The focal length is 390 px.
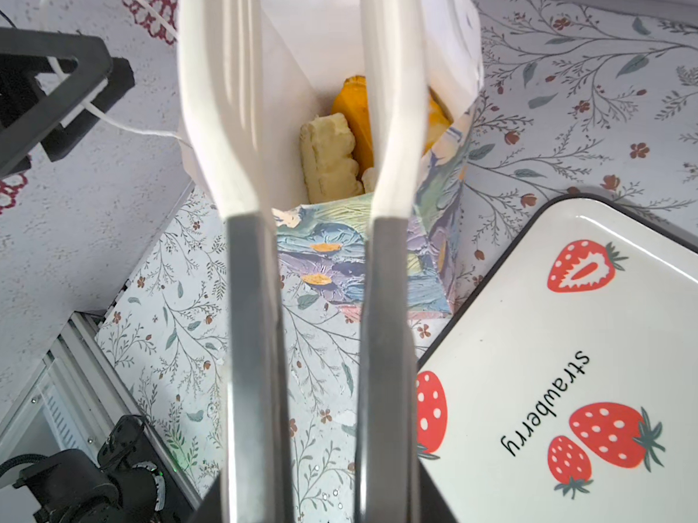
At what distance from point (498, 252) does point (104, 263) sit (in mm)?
611

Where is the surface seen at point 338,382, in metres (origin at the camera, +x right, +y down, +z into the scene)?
(-0.013, 0.127, 0.448)

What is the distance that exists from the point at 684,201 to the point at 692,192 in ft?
0.033

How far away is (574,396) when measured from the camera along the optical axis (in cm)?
36.7

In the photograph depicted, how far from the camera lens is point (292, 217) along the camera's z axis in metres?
0.209

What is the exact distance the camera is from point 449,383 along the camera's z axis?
1.322 feet

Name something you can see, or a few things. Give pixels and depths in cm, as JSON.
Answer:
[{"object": "white strawberry-printed tray", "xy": [677, 294], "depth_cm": 35.9}, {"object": "paper bag", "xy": [351, 257], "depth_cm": 26.3}]

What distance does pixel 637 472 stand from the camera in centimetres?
34.0

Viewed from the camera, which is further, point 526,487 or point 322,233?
point 526,487

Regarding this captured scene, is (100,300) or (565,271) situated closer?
(565,271)

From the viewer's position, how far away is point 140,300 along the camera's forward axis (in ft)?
1.931

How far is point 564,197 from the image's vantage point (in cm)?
39.8

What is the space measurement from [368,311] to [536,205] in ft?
1.349

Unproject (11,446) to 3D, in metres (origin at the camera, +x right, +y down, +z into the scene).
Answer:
(-0.539, 0.276, 0.604)

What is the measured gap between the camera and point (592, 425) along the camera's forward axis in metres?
0.358

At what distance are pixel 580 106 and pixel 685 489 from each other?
1.115 feet

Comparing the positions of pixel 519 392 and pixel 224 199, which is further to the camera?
pixel 519 392

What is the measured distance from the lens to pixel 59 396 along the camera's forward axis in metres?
0.593
